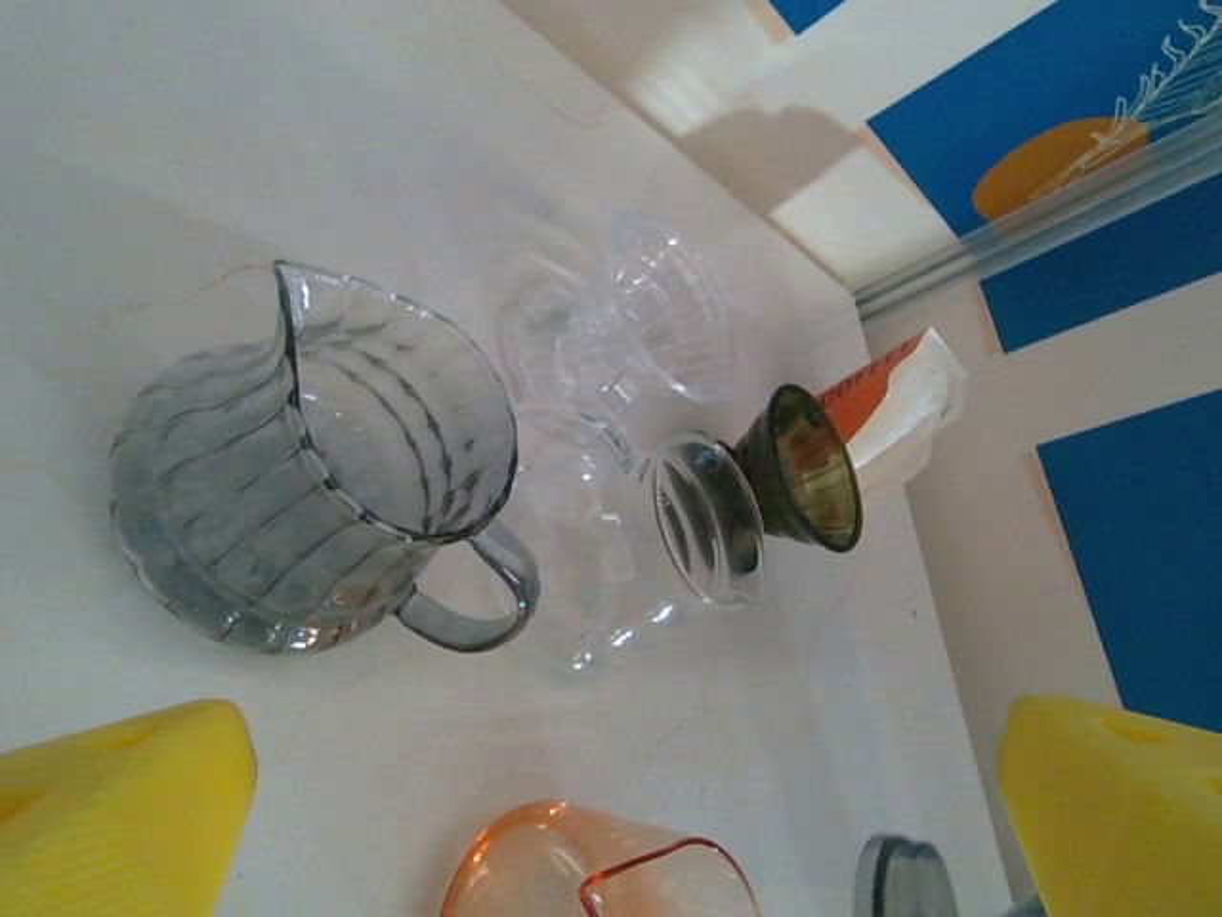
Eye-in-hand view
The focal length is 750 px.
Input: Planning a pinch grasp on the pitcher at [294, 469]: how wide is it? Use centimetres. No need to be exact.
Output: Around 12 centimetres.
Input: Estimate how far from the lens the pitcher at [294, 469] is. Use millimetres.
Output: Around 192 millimetres.
